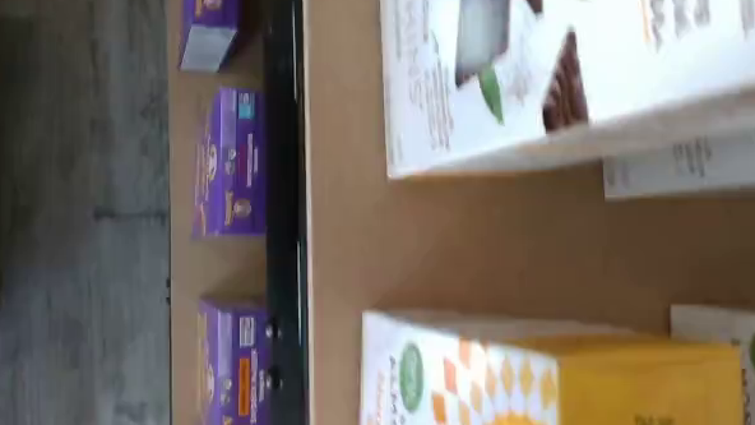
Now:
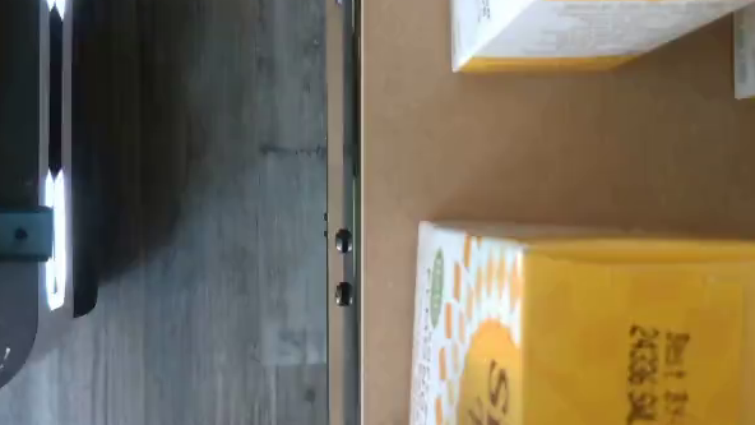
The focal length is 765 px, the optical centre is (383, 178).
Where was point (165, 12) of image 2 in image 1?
out of view
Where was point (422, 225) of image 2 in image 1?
[368, 314]
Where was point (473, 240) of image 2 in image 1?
[475, 344]
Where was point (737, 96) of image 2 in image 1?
[607, 195]
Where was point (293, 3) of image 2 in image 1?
[130, 65]
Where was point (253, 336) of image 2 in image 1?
[86, 412]
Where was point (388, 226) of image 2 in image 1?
[337, 317]
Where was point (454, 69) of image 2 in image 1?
[391, 176]
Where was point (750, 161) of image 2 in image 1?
[617, 249]
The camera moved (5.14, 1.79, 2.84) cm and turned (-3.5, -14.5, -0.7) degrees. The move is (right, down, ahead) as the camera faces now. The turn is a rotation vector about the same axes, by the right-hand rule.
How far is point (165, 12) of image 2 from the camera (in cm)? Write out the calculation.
In image 1: out of view, so can't triangulate
Estimated depth ≈ 96.4 cm
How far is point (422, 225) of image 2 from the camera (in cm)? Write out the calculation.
In image 1: (368, 314)
Lens distortion: small
With the camera's turn undone = (368, 314) rotated by (3.5, 14.5, 0.7) degrees = (563, 270)
Shift in x = 563 − 422 = 141 px
Pixels from centre = 563 − 383 = 180 px
Depth = (focal length × move right − pixels from centre × move ahead) / shift = (765 × 5.14 − 180 × 2.84) / 141 = (3932.1 − 511.2) / 141 = 3420.9 / 141 = 24.3 cm
